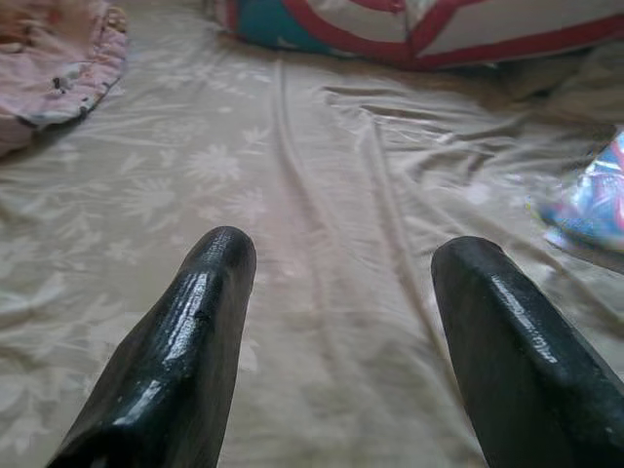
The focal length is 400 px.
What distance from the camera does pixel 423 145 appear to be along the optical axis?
648 millimetres

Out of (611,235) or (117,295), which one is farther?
(611,235)

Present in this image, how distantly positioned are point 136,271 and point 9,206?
20.1cm

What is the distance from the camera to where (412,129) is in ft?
2.240

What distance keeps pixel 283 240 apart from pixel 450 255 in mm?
377

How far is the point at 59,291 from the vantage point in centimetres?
39.1

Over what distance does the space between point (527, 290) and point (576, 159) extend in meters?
0.714

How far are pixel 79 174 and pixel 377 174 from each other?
416 mm

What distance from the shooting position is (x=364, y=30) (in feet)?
2.703

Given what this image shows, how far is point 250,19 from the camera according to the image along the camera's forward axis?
877 millimetres

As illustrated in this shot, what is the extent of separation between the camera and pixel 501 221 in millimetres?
510

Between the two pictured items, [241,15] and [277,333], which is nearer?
[277,333]

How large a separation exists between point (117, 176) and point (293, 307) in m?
0.324

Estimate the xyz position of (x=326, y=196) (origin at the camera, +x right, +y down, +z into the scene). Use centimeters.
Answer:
(1.8, -5.2, 53.3)

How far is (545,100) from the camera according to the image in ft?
2.565

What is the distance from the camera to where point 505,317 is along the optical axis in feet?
0.223

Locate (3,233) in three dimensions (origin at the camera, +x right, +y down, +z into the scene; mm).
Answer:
(-350, -2, 441)

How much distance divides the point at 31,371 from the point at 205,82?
0.605 meters

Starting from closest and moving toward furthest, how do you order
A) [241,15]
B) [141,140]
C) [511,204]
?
1. [511,204]
2. [141,140]
3. [241,15]

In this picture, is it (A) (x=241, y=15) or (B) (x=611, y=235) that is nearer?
(B) (x=611, y=235)

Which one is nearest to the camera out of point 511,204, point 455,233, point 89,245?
point 89,245

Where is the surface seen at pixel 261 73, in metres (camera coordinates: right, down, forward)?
(-0.106, -0.335, 0.813)

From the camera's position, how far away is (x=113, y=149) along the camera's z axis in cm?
58.0
